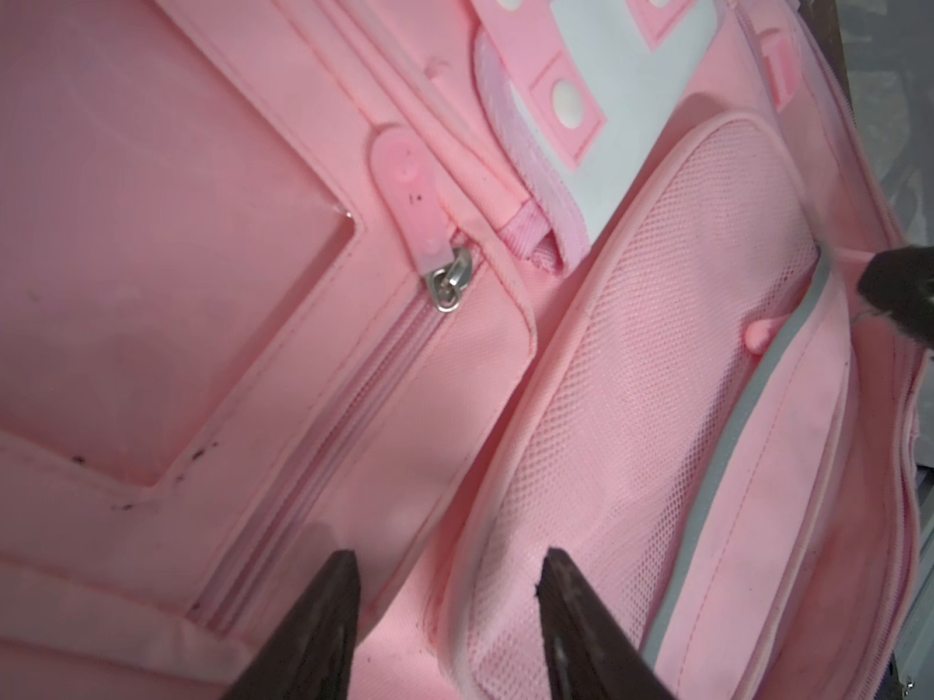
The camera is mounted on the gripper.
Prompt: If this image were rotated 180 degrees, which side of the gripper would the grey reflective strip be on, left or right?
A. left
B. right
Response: A. left

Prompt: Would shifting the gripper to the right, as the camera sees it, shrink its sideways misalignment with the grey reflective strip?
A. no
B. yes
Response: B. yes

